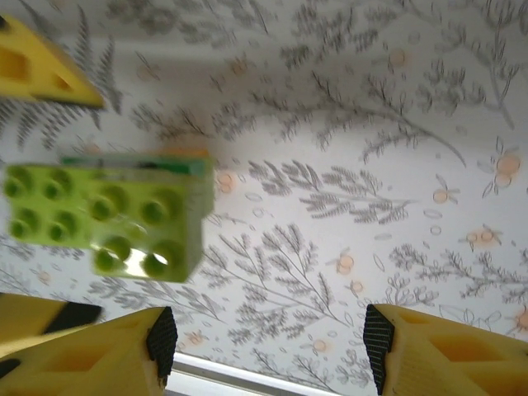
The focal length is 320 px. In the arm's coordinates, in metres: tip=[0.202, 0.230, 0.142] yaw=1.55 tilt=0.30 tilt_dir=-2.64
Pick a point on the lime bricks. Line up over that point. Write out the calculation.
Lime bricks: pixel (107, 216)
Going straight down, the gripper lands at: (297, 216)
Error right in the picture ≈ -0.049 m
Error up in the picture ≈ 0.030 m
Picture right, in the arm's axes = (cos(yaw), sin(yaw)) = (cos(1.55), sin(1.55)) = (0.021, 1.000)
Picture up, in the arm's axes = (-sin(yaw), cos(yaw)) = (-1.000, 0.021)
Move = error right × picture right + error up × picture up = -0.049 × (0.021, 1.000) + 0.030 × (-1.000, 0.021) = (-0.031, -0.048) m
Goal = tip + move = (0.202, 0.230) + (-0.031, -0.048) = (0.171, 0.182) m
Length of the move = √((-0.031)² + (-0.048)²) = 0.057 m
Lined up before the move (within 0.02 m)? 0.057 ≥ 0.02, so no
